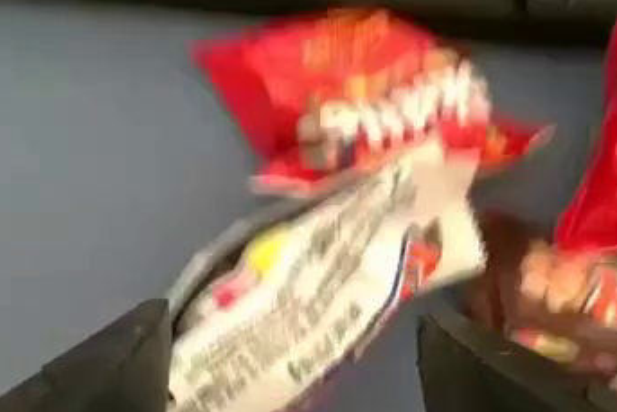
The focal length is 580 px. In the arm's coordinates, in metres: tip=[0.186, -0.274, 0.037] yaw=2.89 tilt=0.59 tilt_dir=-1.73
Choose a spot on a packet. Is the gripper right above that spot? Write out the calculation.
Packet: pixel (355, 249)
Going straight down, the gripper lands at: (297, 325)
Offset right in the picture ≈ 0.012 m
Offset up in the picture ≈ 0.017 m
Picture right, in the arm's axes = (cos(yaw), sin(yaw)) = (cos(2.89), sin(2.89)) = (-0.969, 0.249)
Picture up, in the arm's axes = (-sin(yaw), cos(yaw)) = (-0.249, -0.969)
Move = offset right × picture right + offset up × picture up = 0.012 × (-0.969, 0.249) + 0.017 × (-0.249, -0.969) = (-0.016, -0.013) m
Target = tip + move = (0.186, -0.274) + (-0.016, -0.013) = (0.170, -0.287) m
Distance to move = √((-0.016)² + (-0.013)²) = 0.021 m
Lined up (within 0.02 m)? 0.021 ≥ 0.02, so no
